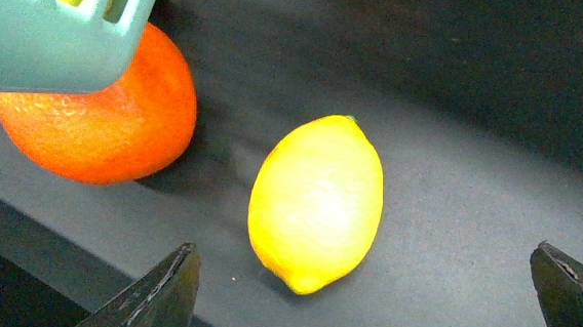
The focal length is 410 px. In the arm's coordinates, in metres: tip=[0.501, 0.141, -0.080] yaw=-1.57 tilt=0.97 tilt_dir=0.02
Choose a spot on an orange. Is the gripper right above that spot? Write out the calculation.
Orange: at (119, 133)
Where the gripper would land: (346, 314)
Gap right in the image ≈ -0.104 m
Gap up in the image ≈ 0.069 m
Image right, in the arm's axes = (cos(yaw), sin(yaw)) = (cos(-1.57), sin(-1.57)) = (0.001, -1.000)
Image up, in the arm's axes = (-sin(yaw), cos(yaw)) = (1.000, 0.001)
Move = gap right × image right + gap up × image up = -0.104 × (0.001, -1.000) + 0.069 × (1.000, 0.001) = (0.069, 0.104) m
Target = tip + move = (0.501, 0.141) + (0.069, 0.104) = (0.570, 0.245) m
Distance to move = √(0.069² + 0.104²) = 0.125 m
Lined up (within 0.02 m)? 0.125 ≥ 0.02, so no
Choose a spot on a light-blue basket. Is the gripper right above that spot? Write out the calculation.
Light-blue basket: at (60, 46)
Where the gripper would land: (346, 314)
Gap right in the image ≈ -0.068 m
Gap up in the image ≈ 0.040 m
Image right, in the arm's axes = (cos(yaw), sin(yaw)) = (cos(-1.57), sin(-1.57)) = (0.001, -1.000)
Image up, in the arm's axes = (-sin(yaw), cos(yaw)) = (1.000, 0.001)
Move = gap right × image right + gap up × image up = -0.068 × (0.001, -1.000) + 0.040 × (1.000, 0.001) = (0.040, 0.068) m
Target = tip + move = (0.501, 0.141) + (0.040, 0.068) = (0.541, 0.209) m
Distance to move = √(0.040² + 0.068²) = 0.079 m
Lined up (within 0.02 m)? 0.079 ≥ 0.02, so no
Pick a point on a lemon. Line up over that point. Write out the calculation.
Lemon: at (315, 207)
Where the gripper would land: (346, 314)
Gap right in the image ≈ -0.015 m
Gap up in the image ≈ 0.038 m
Image right, in the arm's axes = (cos(yaw), sin(yaw)) = (cos(-1.57), sin(-1.57)) = (0.001, -1.000)
Image up, in the arm's axes = (-sin(yaw), cos(yaw)) = (1.000, 0.001)
Move = gap right × image right + gap up × image up = -0.015 × (0.001, -1.000) + 0.038 × (1.000, 0.001) = (0.038, 0.015) m
Target = tip + move = (0.501, 0.141) + (0.038, 0.015) = (0.539, 0.156) m
Distance to move = √(0.038² + 0.015²) = 0.041 m
Lined up before moving (within 0.02 m)? 0.041 ≥ 0.02, so no
